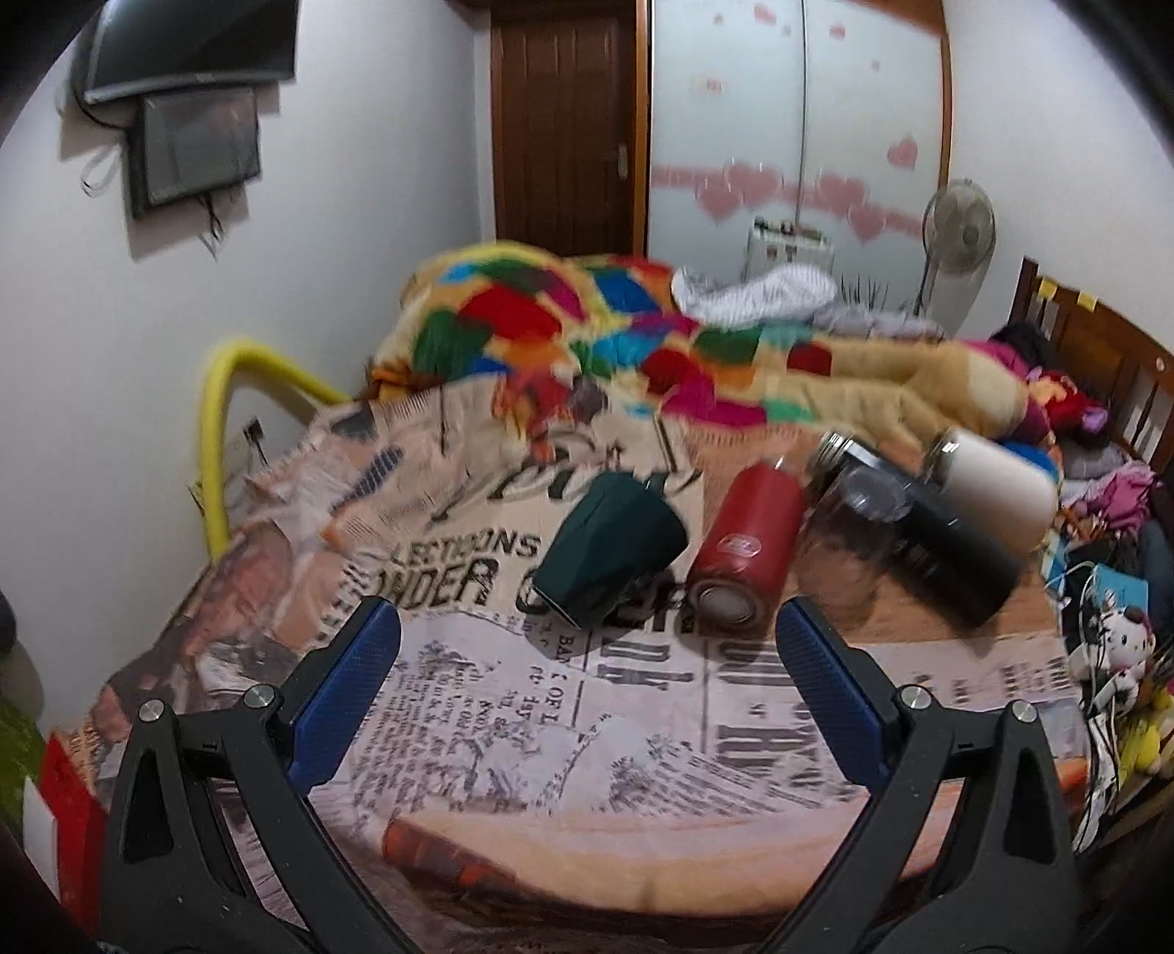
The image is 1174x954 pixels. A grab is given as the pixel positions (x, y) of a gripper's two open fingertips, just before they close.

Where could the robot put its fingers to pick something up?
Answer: [[554, 516], [640, 590]]

